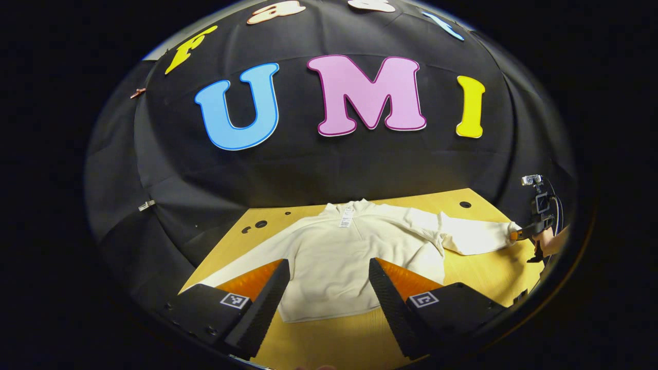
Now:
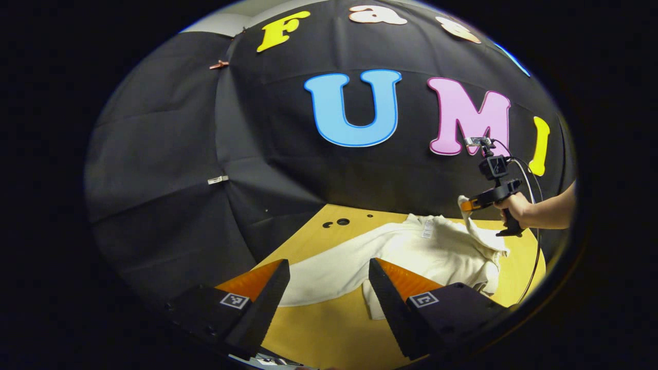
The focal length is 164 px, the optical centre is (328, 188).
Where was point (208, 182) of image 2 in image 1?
[139, 209]
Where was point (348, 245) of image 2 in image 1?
[262, 247]
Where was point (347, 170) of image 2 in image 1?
[247, 172]
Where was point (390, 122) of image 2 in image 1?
[271, 115]
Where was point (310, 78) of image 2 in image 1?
[200, 91]
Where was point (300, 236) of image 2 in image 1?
[221, 246]
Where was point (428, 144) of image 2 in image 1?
[317, 128]
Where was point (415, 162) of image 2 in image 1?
[309, 150]
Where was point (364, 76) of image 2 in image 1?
[242, 76]
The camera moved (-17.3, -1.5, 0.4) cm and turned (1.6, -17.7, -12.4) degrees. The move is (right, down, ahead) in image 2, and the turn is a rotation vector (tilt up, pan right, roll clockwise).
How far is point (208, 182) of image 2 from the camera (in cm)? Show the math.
In image 1: (139, 209)
Lens distortion: too large to triangulate
Depth by eye ≈ 56.9 cm
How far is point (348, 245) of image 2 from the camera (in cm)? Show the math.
In image 1: (262, 247)
Lens distortion: too large to triangulate
Depth by eye ≈ 50.4 cm
